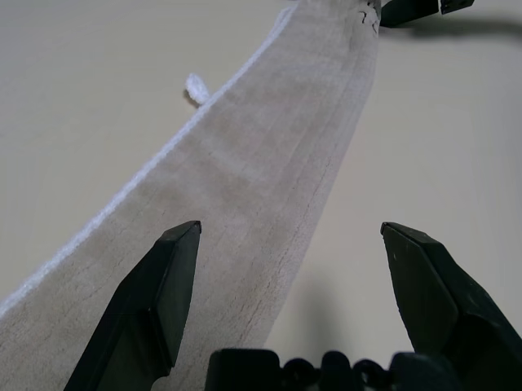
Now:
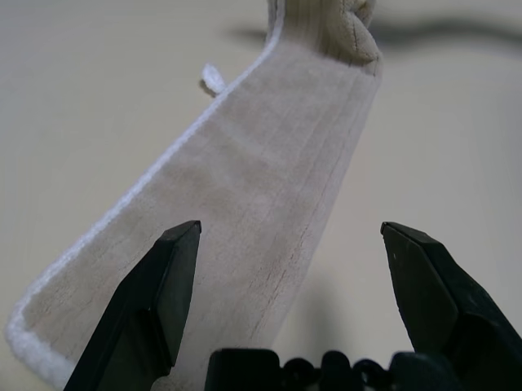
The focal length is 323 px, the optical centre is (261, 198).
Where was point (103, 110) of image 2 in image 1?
[80, 123]
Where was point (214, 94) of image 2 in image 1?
[198, 105]
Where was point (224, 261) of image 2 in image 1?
[197, 289]
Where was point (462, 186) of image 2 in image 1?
[455, 203]
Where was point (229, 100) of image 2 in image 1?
[212, 112]
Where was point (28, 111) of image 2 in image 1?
[1, 124]
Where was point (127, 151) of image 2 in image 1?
[102, 168]
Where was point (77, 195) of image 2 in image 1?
[46, 216]
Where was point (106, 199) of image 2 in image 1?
[76, 221]
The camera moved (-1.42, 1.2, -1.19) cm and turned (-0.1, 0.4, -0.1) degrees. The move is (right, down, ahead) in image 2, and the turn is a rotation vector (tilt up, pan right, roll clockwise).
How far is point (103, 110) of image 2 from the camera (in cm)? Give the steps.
In image 1: (80, 123)
Lens distortion: small
Corrected for the turn = (80, 123) rotated by (0.1, -0.4, 0.1) degrees = (77, 122)
Parallax in x = 77 - 103 = -26 px
Pixels from centre = 77 - 261 = -184 px
Depth = (focal length * move right - pixels from centre * move ahead) / parallax = (323 * (-1.42) - (-184) * (-1.19)) / (-26) = (-458.66 - 218.96) / (-26) = -677.62 / (-26) = 26.1 cm
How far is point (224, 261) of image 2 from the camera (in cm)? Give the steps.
In image 1: (197, 289)
Lens distortion: small
Corrected for the turn = (197, 289) rotated by (0.1, -0.4, 0.1) degrees = (195, 288)
Parallax in x = 195 - 224 = -29 px
Pixels from centre = 195 - 261 = -66 px
Depth = (focal length * move right - pixels from centre * move ahead) / parallax = (323 * (-1.42) - (-66) * (-1.19)) / (-29) = (-458.66 - 78.54) / (-29) = -537.2 / (-29) = 18.5 cm
